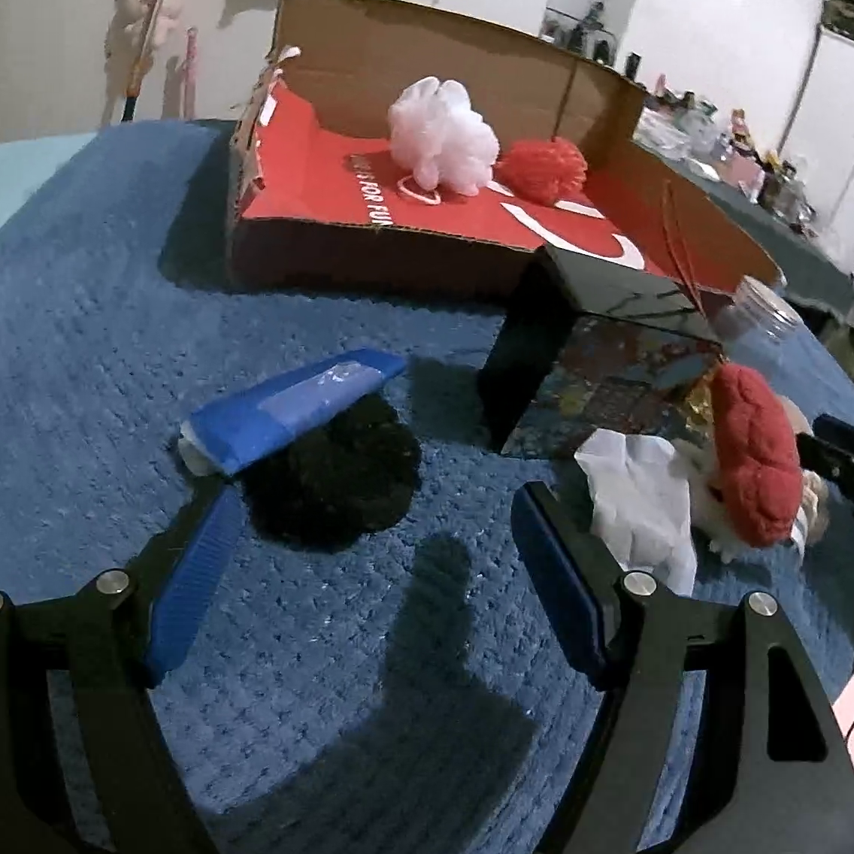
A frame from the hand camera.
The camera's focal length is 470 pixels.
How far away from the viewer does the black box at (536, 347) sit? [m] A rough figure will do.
0.14 metres
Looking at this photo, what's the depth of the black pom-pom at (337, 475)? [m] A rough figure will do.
0.13 metres
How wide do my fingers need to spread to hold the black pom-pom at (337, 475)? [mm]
35 millimetres
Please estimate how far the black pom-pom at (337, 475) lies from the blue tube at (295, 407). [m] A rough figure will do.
0.02 metres
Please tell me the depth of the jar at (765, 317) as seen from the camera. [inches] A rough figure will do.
6 inches
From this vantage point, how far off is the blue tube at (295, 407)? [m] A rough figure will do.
0.13 metres
